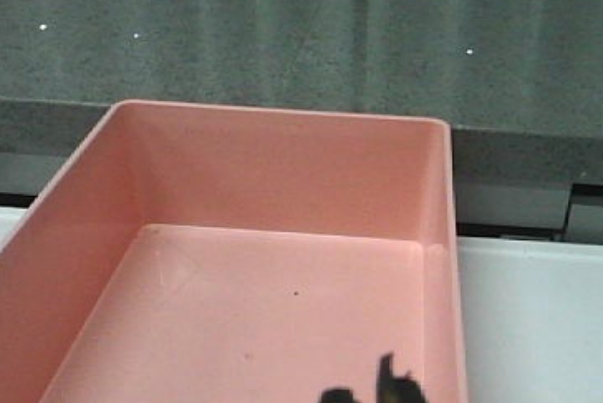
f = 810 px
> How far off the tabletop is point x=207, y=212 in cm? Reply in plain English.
Point x=207, y=212 is 1.8 centimetres above the tabletop.
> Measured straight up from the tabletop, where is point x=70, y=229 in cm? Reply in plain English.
Relative to the tabletop, the height of point x=70, y=229 is 6.9 centimetres.
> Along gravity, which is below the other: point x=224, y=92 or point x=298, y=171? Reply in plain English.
Of point x=224, y=92 and point x=298, y=171, point x=298, y=171 is lower.
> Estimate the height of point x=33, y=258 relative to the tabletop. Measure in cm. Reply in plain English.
Relative to the tabletop, the height of point x=33, y=258 is 8.1 centimetres.
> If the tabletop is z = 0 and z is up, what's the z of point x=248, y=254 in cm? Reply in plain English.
Measured up from the tabletop, point x=248, y=254 is at 0.0 centimetres.
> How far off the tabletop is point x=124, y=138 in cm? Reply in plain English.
Point x=124, y=138 is 8.0 centimetres above the tabletop.
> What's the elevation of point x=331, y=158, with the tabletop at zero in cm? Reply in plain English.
Relative to the tabletop, the height of point x=331, y=158 is 7.0 centimetres.
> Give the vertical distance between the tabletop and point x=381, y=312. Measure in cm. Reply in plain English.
Relative to the tabletop, the height of point x=381, y=312 is 0.0 centimetres.
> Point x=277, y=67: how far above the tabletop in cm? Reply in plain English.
Point x=277, y=67 is 9.2 centimetres above the tabletop.
